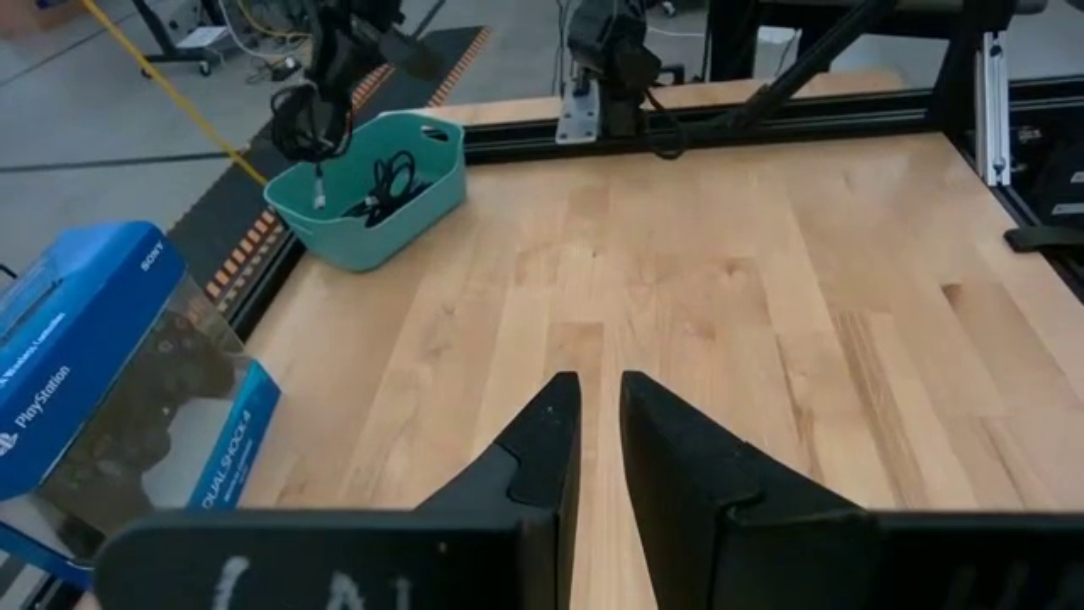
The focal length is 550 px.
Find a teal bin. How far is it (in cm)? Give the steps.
Pixel: (356, 246)
Edges: (300, 239), (463, 130)
Apparent span = sqrt((463 - 300)^2 + (239 - 130)^2) = 196 px
Actual span: about 21.5 cm
Depth = focal length * actual span / apparent span = 550 * 21.5 / 196 = 60.3 cm
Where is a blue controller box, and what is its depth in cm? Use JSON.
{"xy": [138, 395], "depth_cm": 32.8}
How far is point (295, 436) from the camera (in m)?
0.44
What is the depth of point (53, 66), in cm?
436.3
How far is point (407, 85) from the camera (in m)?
3.10
